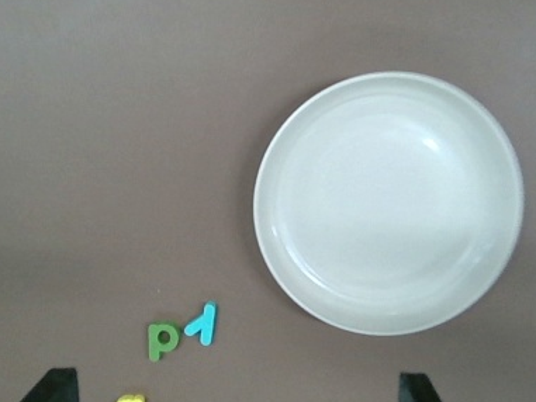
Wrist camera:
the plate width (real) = 19.8 centimeters
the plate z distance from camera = 42.2 centimeters
